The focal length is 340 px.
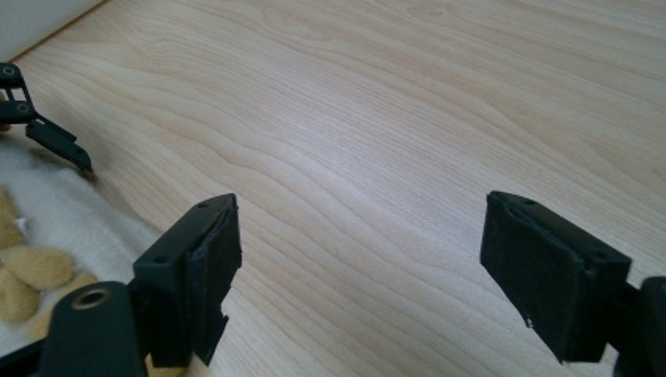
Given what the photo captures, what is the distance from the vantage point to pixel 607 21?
0.235 metres

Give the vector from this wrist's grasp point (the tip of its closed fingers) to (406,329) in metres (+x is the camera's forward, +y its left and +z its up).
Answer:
(0.047, -0.026, -0.060)

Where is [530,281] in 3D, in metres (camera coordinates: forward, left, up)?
(0.076, -0.044, -0.021)

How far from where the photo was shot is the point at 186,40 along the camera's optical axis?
29.6cm

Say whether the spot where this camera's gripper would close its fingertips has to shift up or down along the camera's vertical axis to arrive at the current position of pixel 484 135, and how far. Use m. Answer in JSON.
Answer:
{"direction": "up", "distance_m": 0.038}

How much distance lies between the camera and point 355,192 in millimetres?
199

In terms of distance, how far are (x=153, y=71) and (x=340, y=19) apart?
0.526 ft

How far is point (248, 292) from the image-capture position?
17.8cm

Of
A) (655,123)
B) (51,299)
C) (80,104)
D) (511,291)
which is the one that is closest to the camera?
(511,291)

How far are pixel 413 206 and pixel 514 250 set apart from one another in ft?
0.357

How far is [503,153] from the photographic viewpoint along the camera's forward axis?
0.198 meters

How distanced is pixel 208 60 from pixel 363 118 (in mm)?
146

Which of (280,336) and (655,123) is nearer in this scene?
(280,336)

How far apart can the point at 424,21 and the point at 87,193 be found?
10.26 inches

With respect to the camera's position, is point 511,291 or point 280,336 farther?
point 280,336

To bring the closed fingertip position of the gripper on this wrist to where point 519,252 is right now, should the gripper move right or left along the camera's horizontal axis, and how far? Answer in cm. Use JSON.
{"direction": "right", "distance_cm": 3.5}

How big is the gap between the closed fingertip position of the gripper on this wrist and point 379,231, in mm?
76

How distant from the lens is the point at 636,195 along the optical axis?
175mm

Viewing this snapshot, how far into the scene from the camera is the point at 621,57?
8.59 inches

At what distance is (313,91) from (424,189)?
0.107 metres

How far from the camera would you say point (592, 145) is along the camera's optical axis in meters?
0.192

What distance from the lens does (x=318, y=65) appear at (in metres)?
0.256

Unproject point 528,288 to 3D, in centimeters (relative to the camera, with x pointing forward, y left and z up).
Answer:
(7.6, -4.4, -2.2)

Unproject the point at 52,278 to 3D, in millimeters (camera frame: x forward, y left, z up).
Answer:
(156, 129, -42)

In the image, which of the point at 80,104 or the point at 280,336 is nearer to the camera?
the point at 280,336

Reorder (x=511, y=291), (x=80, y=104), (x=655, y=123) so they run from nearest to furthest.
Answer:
(x=511, y=291)
(x=655, y=123)
(x=80, y=104)

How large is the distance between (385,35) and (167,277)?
25.0cm
